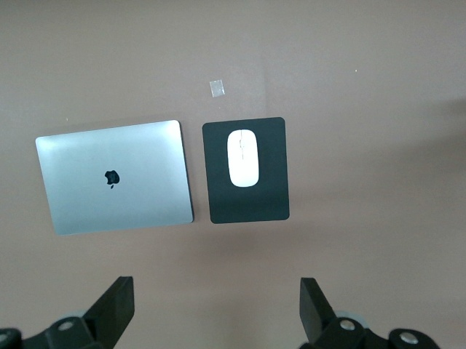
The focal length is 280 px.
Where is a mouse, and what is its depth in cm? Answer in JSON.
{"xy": [243, 158], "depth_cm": 56.5}
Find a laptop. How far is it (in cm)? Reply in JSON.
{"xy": [113, 177], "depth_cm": 57.5}
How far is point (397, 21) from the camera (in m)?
0.513
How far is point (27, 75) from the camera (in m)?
0.564
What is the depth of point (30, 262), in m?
0.627
